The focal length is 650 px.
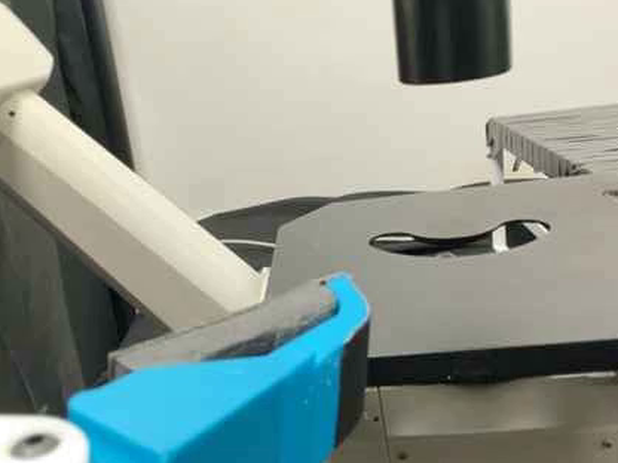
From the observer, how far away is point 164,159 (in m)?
1.182

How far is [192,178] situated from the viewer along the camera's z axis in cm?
118.9

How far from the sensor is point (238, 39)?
109.1 cm

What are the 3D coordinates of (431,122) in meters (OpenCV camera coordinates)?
(0.205, -0.184, 1.098)

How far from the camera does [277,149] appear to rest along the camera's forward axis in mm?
1148

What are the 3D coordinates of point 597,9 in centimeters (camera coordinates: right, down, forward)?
(43.7, -33.9, 101.1)

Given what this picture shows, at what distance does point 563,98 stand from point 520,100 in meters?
0.065

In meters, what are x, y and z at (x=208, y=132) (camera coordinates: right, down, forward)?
(-0.180, -0.178, 1.152)

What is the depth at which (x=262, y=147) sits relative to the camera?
1150 millimetres

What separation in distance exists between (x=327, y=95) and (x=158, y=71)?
303 millimetres

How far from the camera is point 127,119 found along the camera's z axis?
3.802ft

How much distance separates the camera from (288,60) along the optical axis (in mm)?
1092

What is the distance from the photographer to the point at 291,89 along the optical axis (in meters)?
1.109

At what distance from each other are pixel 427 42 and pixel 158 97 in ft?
3.116

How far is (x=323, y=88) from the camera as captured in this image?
110.1 centimetres

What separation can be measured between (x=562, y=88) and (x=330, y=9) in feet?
1.283
